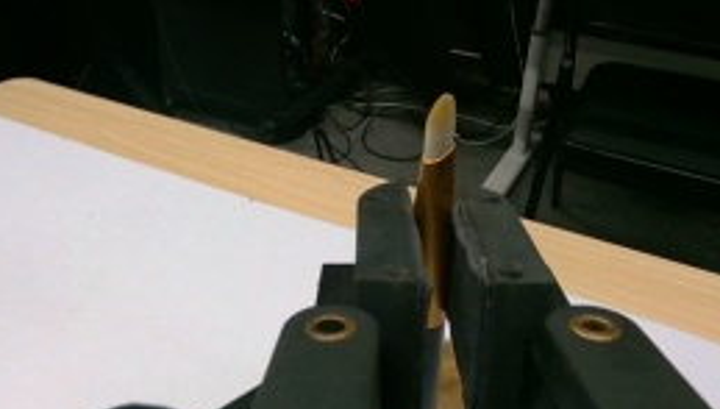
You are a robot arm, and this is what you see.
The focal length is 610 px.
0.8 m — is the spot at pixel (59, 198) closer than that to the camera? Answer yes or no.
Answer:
yes
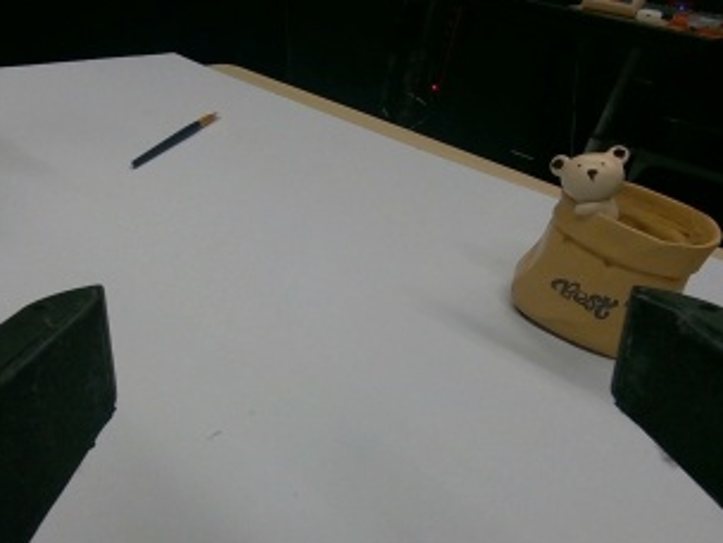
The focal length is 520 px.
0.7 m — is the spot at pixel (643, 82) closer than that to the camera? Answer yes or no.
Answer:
no
